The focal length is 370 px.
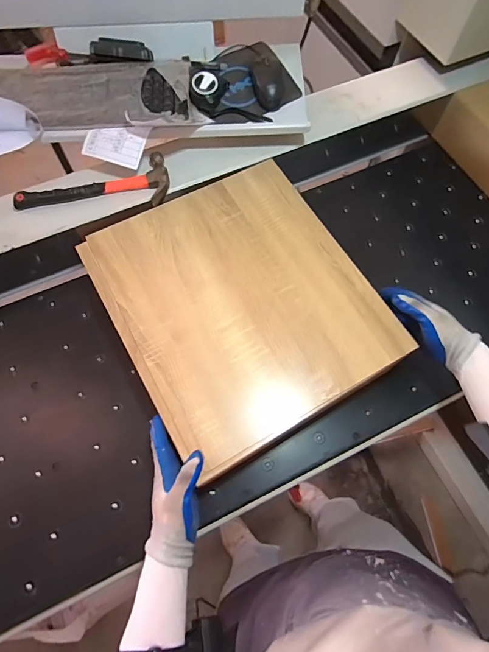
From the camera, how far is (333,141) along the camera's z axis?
0.858 metres

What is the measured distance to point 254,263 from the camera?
0.631 meters

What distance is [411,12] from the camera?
79.2 cm

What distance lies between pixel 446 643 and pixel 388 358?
0.334 m

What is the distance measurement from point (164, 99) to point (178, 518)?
679 millimetres

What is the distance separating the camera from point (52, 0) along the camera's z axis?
0.682 metres

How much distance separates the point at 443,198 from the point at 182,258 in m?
0.607

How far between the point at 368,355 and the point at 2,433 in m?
0.619

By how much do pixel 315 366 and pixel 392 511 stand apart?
3.958ft

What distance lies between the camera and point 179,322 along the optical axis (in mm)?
593

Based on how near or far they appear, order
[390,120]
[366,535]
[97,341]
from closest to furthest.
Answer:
1. [97,341]
2. [366,535]
3. [390,120]

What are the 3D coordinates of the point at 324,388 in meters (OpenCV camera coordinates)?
(0.119, 0.093, 0.551)

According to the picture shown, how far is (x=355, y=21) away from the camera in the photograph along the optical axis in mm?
896

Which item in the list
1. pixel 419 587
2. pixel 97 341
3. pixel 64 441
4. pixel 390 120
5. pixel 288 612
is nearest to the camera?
pixel 288 612

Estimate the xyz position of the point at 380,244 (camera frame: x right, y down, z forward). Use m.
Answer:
(0.288, -0.172, 0.782)

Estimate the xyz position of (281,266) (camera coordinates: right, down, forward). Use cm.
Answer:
(6.3, -10.1, 62.6)

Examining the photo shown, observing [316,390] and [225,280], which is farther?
[225,280]

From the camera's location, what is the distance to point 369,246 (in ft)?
2.571

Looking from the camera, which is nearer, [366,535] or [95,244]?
[95,244]

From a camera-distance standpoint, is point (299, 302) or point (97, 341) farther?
point (97, 341)

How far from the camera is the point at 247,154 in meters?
0.723

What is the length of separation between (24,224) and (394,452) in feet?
4.896

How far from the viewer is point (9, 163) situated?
6.668 ft
